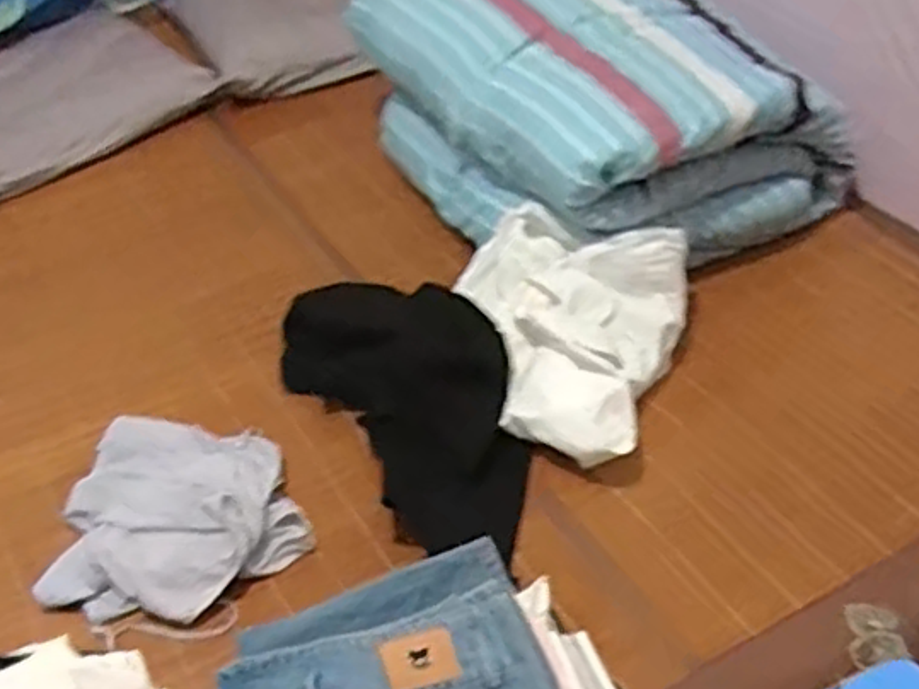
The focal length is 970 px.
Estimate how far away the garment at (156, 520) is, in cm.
114.9
